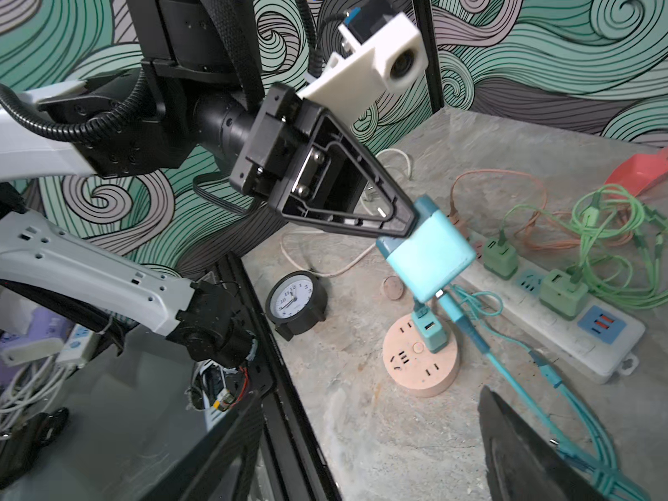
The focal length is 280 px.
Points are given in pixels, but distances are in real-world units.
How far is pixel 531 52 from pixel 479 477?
71.9 centimetres

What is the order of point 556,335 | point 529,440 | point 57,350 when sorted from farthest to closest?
point 57,350 > point 556,335 > point 529,440

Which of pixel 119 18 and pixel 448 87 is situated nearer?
pixel 119 18

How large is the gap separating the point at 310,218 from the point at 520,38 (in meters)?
0.682

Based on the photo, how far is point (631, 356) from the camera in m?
0.275

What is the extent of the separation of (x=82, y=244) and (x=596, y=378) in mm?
598

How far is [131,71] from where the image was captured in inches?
9.15

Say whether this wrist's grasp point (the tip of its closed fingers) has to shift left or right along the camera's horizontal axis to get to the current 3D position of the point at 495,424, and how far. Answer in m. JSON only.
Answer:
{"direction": "right", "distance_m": 0.036}

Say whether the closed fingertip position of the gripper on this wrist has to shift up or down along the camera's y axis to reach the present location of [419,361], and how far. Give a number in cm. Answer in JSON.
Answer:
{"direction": "down", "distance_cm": 8.5}

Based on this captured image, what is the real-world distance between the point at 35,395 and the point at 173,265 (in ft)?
1.207

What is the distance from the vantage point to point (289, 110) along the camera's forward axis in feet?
0.535

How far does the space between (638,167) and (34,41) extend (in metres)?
0.952

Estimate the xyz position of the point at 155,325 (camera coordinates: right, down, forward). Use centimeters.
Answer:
(-22.9, 9.1, 40.2)

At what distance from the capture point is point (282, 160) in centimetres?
16.9

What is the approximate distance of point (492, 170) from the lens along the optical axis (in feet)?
1.800

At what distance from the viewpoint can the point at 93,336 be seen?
2.447ft

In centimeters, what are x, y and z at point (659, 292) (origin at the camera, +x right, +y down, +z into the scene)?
(40.0, 4.9, 30.0)

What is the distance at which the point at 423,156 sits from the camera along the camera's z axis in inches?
27.11

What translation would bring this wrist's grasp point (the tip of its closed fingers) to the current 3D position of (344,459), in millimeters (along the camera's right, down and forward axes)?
(4, 193, 259)

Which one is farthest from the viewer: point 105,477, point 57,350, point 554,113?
point 57,350

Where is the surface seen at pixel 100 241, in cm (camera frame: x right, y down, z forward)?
(-47.5, -1.8, 64.5)

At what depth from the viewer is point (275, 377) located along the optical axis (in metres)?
0.471

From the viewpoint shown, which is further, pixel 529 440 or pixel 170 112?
pixel 170 112

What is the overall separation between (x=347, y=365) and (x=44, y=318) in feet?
2.545

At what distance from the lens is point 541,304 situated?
328 mm

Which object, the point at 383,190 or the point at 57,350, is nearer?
the point at 383,190

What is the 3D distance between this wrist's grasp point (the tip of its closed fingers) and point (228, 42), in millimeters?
200
